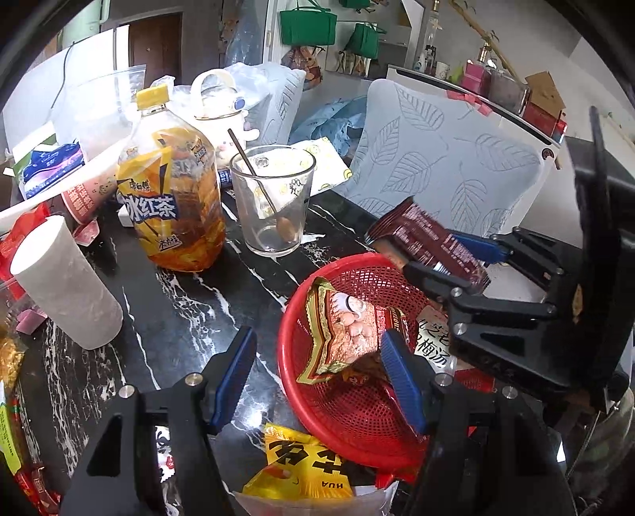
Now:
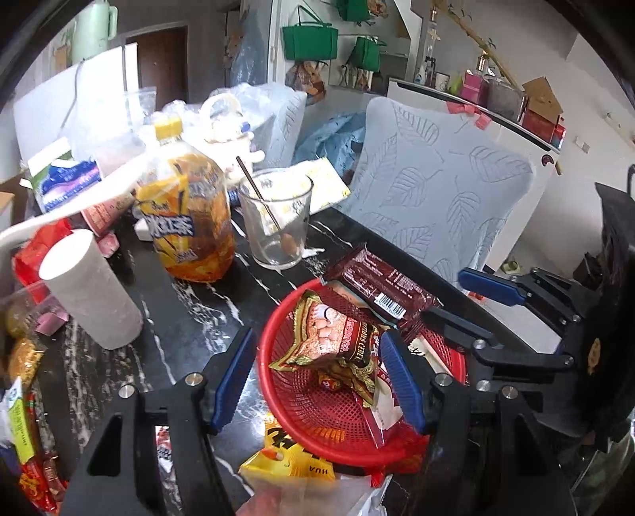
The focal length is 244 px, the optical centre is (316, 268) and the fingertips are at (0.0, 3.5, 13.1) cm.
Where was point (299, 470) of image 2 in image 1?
[310, 487]
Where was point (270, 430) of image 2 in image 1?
[271, 443]
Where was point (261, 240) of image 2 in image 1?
[255, 224]
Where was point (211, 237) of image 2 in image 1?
[198, 220]
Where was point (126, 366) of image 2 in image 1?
[107, 368]
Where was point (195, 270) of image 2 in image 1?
[180, 258]
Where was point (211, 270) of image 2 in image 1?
[198, 259]
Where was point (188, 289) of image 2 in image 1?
[173, 280]
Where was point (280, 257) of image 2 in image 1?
[276, 244]
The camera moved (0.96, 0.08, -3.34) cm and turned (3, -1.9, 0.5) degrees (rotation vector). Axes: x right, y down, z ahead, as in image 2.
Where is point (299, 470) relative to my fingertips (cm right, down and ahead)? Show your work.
Same point in image 1: (310, 487)
Lens distortion: too large to triangulate
Estimated depth ≈ 13.4 cm
Right of the camera ≈ -1.3 cm
Down from the camera ≈ 14.9 cm
From the fingertips = (right, down, depth) − fingertips = (-1.3, 14.9, 13.4) − (0.0, 3.5, 13.1) = (-1.3, 11.4, 0.3) cm
Is that point where the fingertips would close? no
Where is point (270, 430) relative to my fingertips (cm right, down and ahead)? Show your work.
Same point in image 1: (271, 443)
Lens distortion: too large to triangulate
Estimated depth ≈ 16.5 cm
Right of the camera ≈ -3.8 cm
Down from the camera ≈ 13.1 cm
From the fingertips = (right, down, depth) − fingertips = (-3.8, 13.1, 16.5) − (0.0, 3.5, 13.1) = (-3.8, 9.6, 3.4) cm
Is that point where the fingertips would close? no
